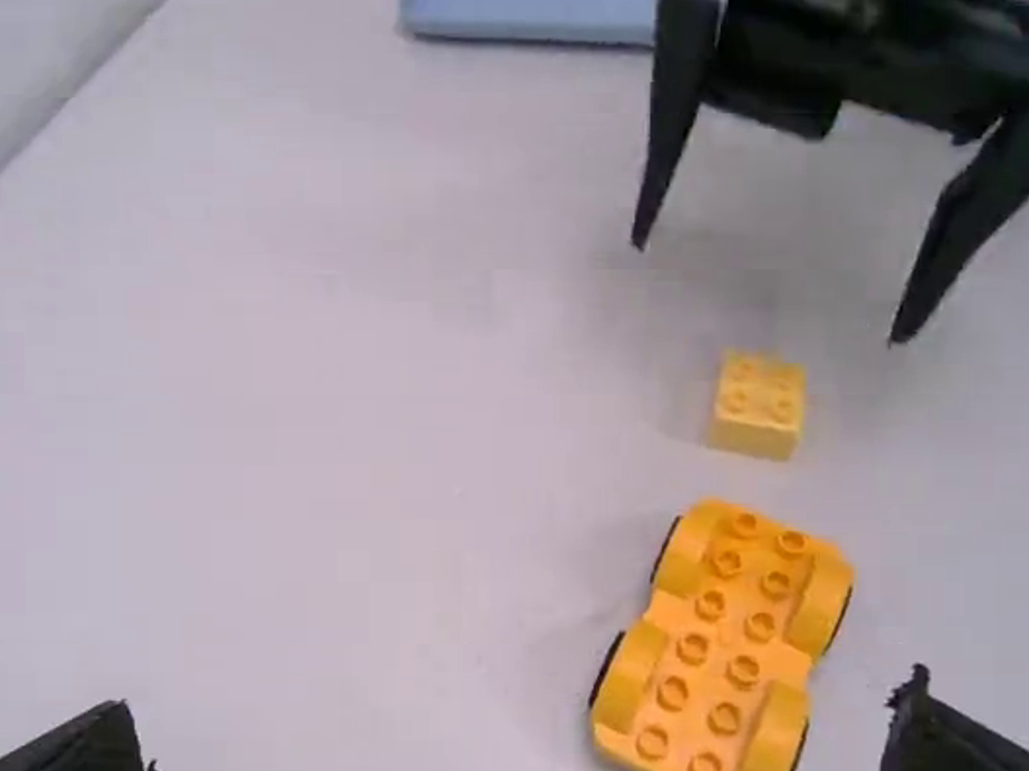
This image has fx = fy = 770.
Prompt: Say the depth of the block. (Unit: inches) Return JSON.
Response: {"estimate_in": 11.3}

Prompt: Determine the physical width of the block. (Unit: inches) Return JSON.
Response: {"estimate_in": 1.3}

